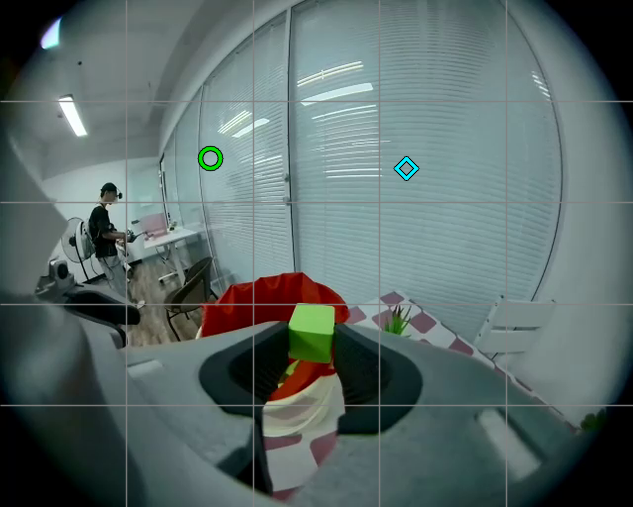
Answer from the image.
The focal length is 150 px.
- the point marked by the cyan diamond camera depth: 40.7 cm.
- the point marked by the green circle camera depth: 91.7 cm.
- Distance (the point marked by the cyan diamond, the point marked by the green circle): 130.8 cm.
